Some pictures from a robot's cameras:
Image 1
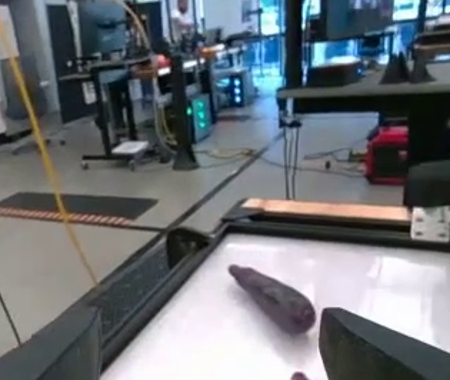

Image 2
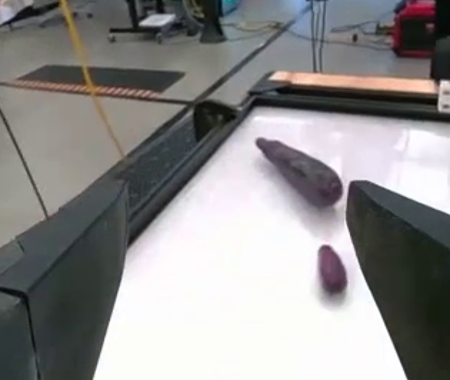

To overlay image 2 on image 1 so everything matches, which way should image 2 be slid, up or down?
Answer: Down.
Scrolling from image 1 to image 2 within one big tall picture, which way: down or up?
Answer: Down.
